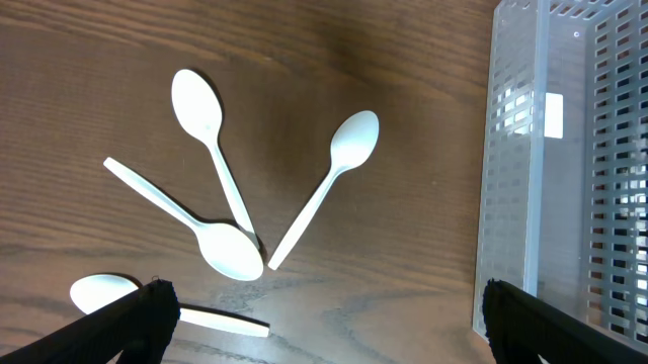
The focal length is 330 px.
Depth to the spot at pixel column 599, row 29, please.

About 323 mm

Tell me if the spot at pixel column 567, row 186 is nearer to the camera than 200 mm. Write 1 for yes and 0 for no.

0

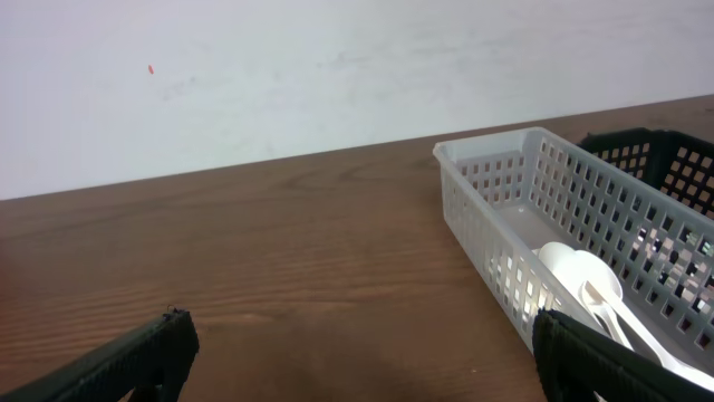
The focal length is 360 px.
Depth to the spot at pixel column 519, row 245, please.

About 246 mm

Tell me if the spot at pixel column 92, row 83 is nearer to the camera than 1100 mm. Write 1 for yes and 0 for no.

1

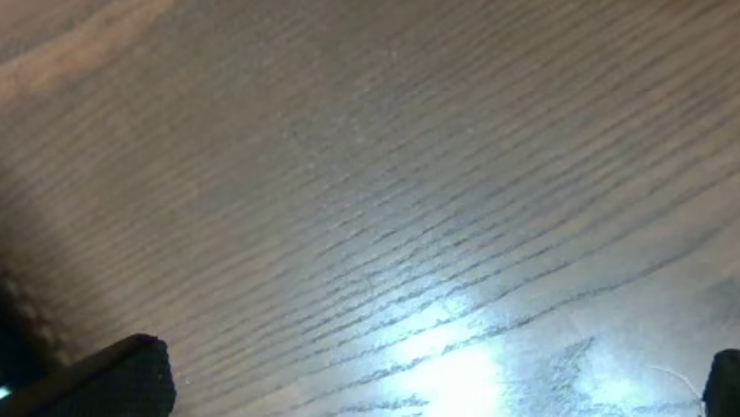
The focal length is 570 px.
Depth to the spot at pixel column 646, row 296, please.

About 207 mm

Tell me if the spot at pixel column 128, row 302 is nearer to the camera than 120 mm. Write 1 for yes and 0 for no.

0

